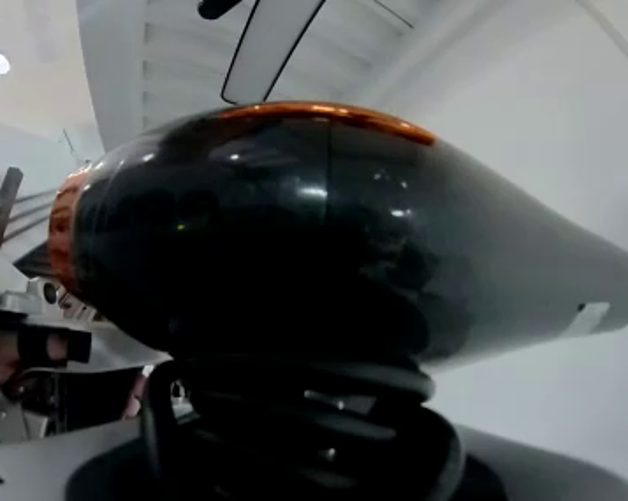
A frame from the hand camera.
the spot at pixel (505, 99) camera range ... 58.2 cm
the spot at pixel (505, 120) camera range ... 58.1 cm
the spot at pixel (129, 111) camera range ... 126.0 cm
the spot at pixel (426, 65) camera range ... 84.7 cm
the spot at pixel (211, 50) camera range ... 108.4 cm
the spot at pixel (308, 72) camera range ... 124.4 cm
